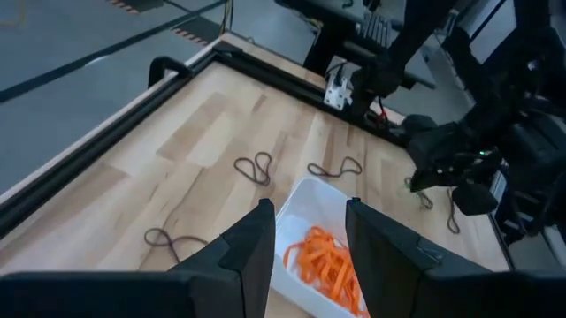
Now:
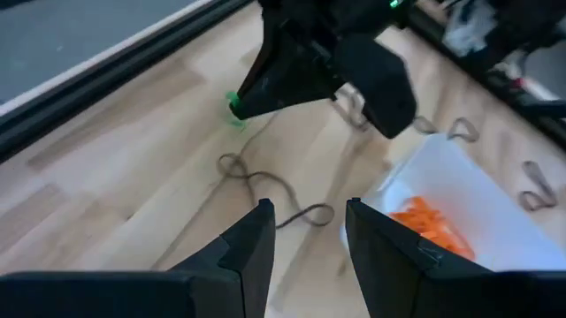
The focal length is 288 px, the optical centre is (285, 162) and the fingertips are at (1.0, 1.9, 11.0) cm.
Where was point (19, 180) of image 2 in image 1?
out of view
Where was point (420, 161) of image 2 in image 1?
[301, 198]
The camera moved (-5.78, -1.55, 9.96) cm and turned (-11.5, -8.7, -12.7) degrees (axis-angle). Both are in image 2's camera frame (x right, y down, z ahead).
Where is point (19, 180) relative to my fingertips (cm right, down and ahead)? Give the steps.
Same point in image 1: out of view, so can't triangulate
Depth by eye ≈ 21.0 cm
Right of the camera ≈ -19.7 cm
Down from the camera ≈ 1.4 cm
From the fingertips = (right, down, depth) − fingertips = (-19.7, 1.4, 21.0) − (1.0, 1.9, 11.0) = (-20.7, -0.5, 10.0) cm
Is that point where the fingertips would close? no
